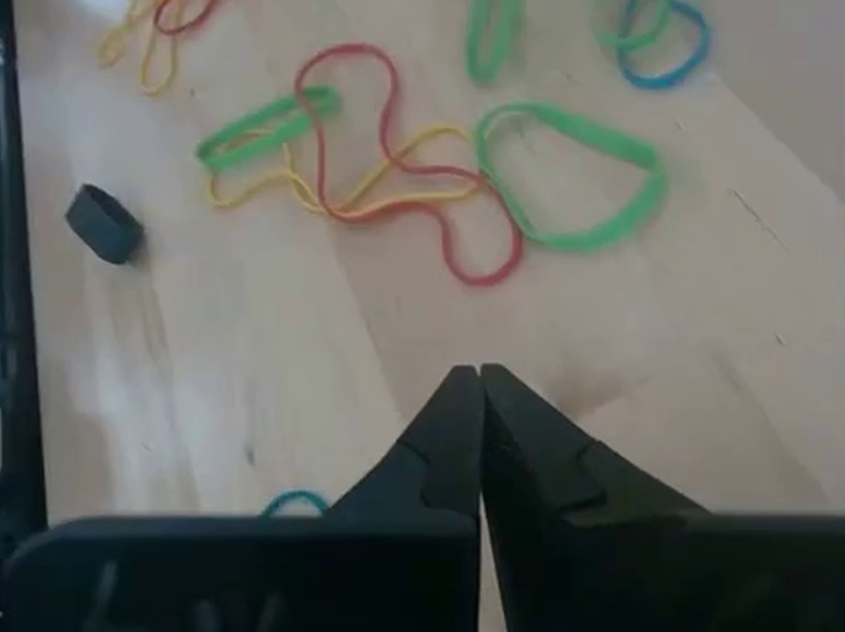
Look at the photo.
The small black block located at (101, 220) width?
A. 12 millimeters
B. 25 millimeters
B. 25 millimeters
